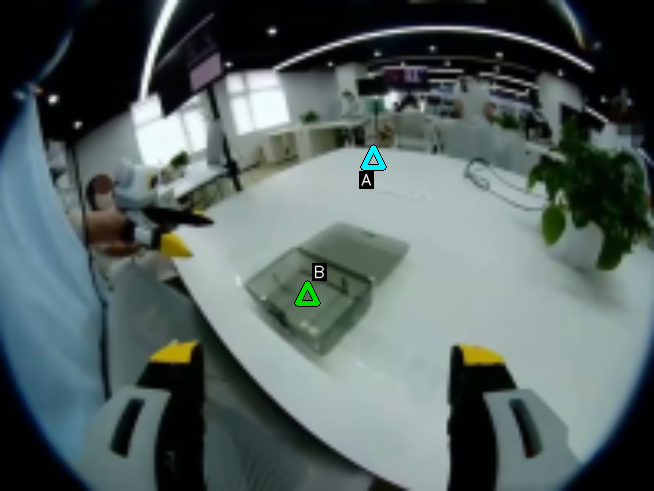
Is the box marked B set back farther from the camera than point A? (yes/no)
No.
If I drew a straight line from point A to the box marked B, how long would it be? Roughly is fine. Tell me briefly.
It's about 0.90 metres.
